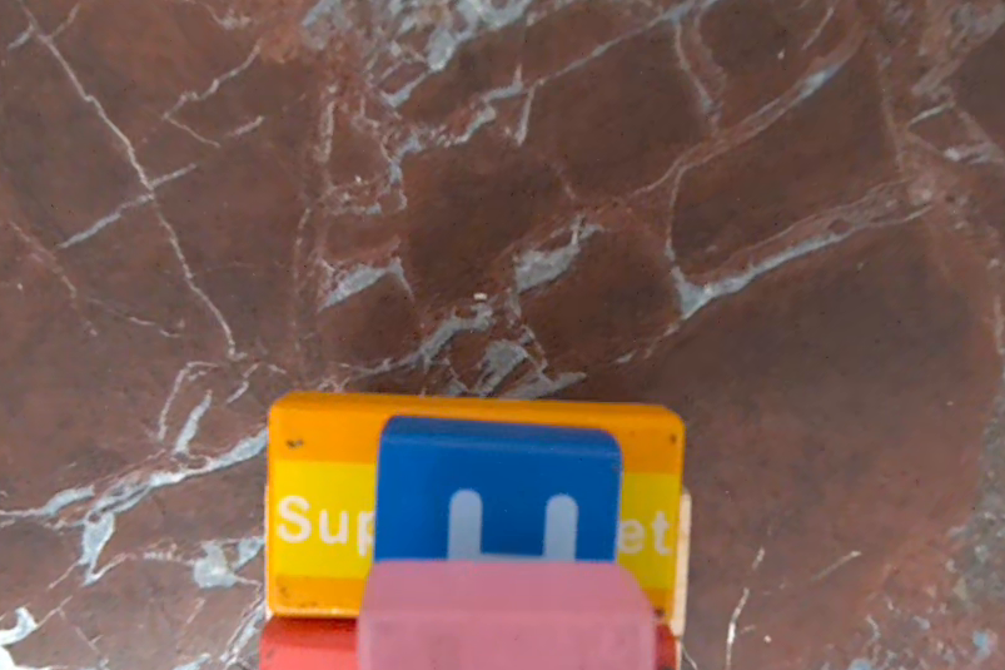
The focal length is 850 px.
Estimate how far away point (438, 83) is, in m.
0.155
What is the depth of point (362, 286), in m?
0.159
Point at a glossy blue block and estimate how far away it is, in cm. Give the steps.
Position in the image: (482, 487)
Opposite edges: (378, 488), (620, 490)
Span in the image = √((620 - 378)² + (490 - 488)²) = 242 px
Actual span ≈ 2.9 cm
Depth = focal length · actual span / span in the image = 850 · 2.9 / 242 = 10.2 cm
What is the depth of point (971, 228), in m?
0.158
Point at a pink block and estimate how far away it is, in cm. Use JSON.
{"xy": [507, 655], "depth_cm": 8.1}
